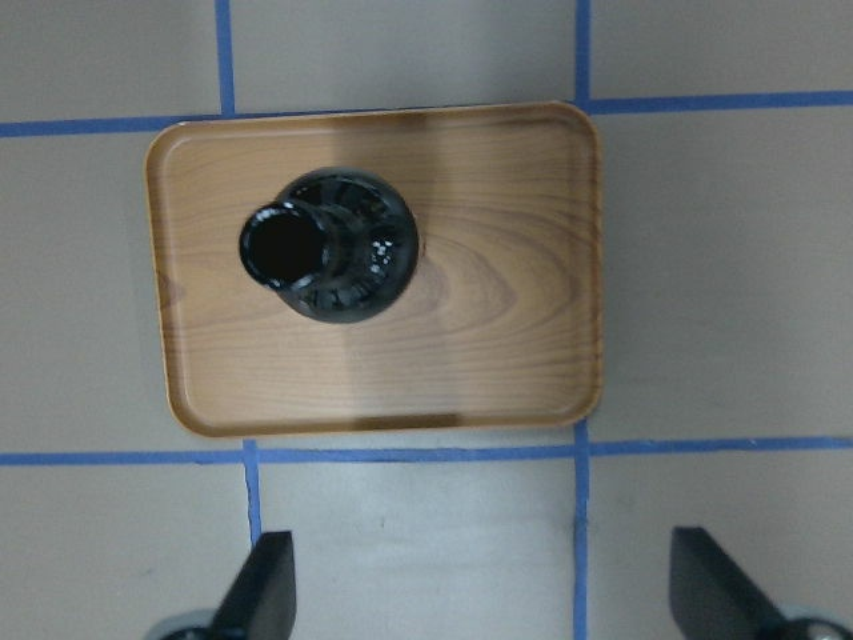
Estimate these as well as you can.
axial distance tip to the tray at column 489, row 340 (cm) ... 27.8
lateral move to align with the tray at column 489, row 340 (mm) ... right by 30
